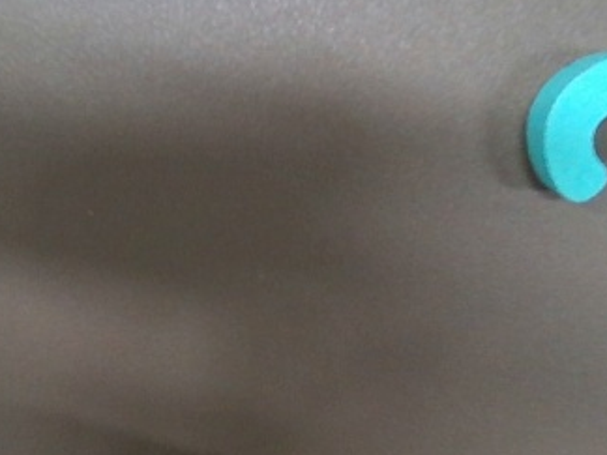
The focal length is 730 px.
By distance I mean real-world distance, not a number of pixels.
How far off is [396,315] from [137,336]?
4.8 centimetres

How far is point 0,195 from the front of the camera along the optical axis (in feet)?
0.400

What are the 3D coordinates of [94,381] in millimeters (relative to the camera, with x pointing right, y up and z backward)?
(-39, -29, -132)

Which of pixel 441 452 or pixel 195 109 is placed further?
pixel 441 452

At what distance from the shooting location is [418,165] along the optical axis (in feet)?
0.425

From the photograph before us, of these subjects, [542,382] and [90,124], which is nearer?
[90,124]

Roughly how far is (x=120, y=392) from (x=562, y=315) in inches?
3.30

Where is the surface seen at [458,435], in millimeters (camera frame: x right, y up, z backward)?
(30, -41, -143)

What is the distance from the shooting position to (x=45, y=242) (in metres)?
0.125

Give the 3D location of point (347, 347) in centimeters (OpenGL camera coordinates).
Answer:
(0.8, -2.3, -13.6)

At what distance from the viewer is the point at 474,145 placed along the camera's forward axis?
0.426 feet

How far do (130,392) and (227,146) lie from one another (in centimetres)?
5.0

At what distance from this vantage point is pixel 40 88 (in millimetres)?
119

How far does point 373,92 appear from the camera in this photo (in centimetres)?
12.6

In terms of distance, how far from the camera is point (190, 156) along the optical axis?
124 mm

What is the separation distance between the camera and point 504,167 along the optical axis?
0.431 ft

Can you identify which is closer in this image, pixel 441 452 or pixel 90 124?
pixel 90 124

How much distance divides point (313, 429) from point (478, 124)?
6.4 centimetres

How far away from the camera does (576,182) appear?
0.416 feet

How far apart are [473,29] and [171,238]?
0.200ft

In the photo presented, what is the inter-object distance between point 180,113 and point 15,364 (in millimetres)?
56
